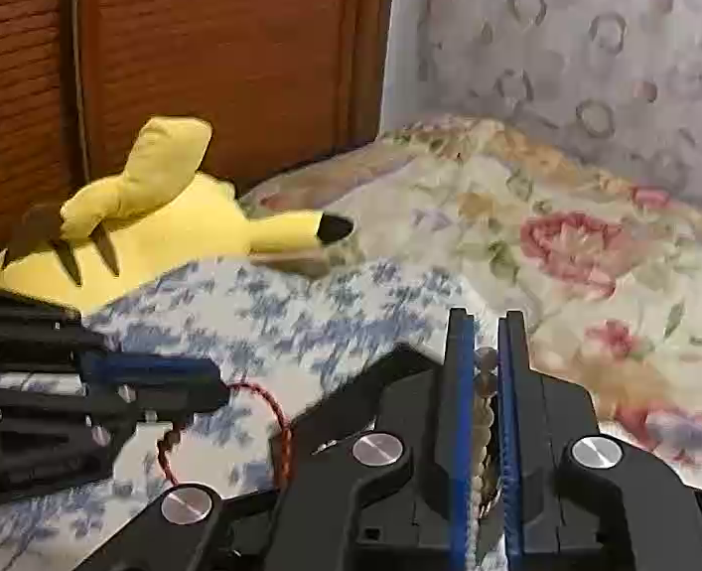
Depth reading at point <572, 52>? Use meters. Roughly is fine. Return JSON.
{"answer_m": 2.0}
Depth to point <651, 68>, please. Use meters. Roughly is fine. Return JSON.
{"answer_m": 1.8}
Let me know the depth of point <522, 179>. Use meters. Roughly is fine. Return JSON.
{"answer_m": 1.4}
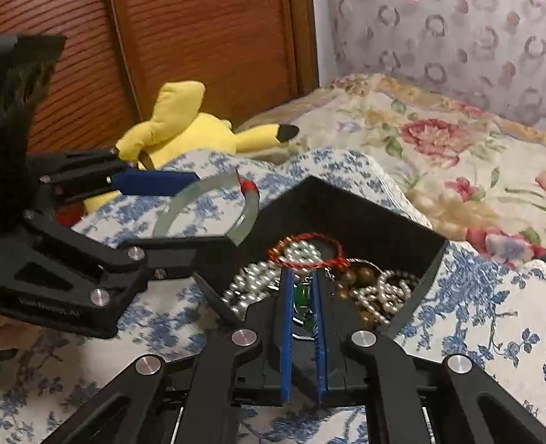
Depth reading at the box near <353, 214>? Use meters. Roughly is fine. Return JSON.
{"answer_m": 0.2}
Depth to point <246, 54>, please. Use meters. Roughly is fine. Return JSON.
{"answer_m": 1.0}
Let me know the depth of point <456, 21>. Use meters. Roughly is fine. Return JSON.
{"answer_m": 1.3}
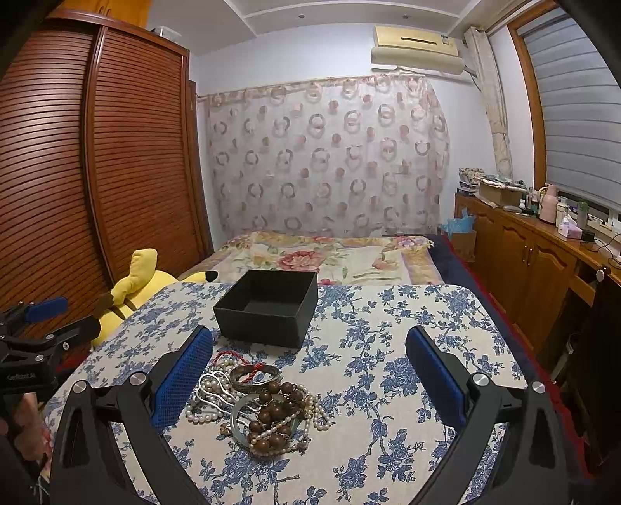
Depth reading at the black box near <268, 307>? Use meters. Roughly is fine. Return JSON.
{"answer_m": 0.4}
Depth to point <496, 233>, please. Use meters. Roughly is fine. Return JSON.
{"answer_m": 1.3}
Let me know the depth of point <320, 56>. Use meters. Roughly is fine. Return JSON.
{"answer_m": 1.6}
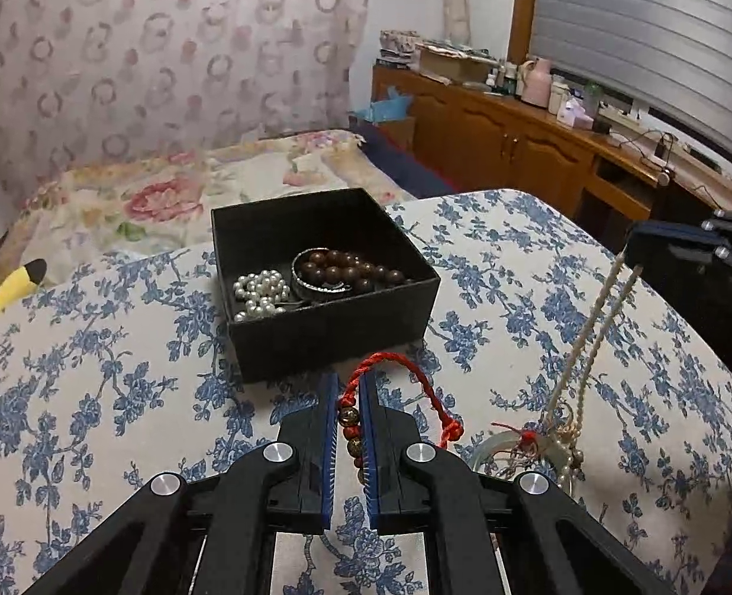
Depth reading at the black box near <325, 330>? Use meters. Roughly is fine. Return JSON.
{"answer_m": 0.2}
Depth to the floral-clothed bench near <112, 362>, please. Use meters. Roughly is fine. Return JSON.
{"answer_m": 0.2}
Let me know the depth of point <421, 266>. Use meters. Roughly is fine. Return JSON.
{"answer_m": 0.2}
